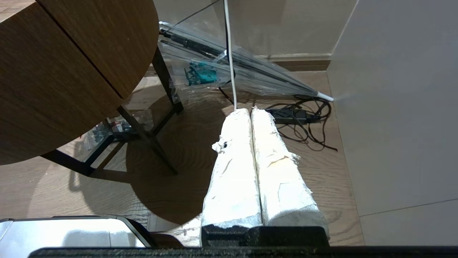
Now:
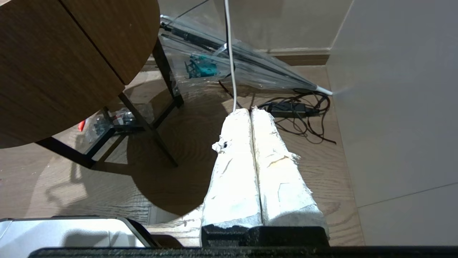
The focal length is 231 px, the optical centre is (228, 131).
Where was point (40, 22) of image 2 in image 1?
[34, 41]
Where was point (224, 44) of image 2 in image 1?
[224, 51]
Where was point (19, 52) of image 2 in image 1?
[11, 73]
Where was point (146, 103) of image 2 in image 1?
[146, 109]
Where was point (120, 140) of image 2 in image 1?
[119, 147]
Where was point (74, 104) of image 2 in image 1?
[70, 121]
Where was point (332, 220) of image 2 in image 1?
[333, 229]
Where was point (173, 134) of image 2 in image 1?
[172, 141]
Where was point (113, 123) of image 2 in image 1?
[112, 129]
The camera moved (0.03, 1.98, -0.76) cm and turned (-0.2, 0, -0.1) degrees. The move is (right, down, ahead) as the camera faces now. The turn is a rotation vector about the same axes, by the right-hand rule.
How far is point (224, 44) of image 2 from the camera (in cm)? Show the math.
Match in image 1: (224, 51)
Lens distortion: small
With the camera's turn undone = (224, 51) rotated by (0.2, 0, 0.1) degrees = (224, 50)
Disparity in y = 50 − 44 = 6 px, too small to triangulate
Depth ≈ 71.8 cm
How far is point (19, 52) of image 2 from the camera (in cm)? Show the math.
Match in image 1: (11, 73)
Lens distortion: small
With the camera's turn undone = (11, 73) rotated by (0.2, 0, 0.1) degrees = (11, 72)
Disparity in y = 72 − 52 = 20 px
Pixels from centre = 72 − 131 = -59 px
Depth = (focal length × move down − pixels from centre × move ahead) ÷ disparity = (231 × 1.98 − (-59) × (-0.76)) ÷ 20 = (457.38 − 44.84) ÷ 20 = 412.54 ÷ 20 = 20.6 cm
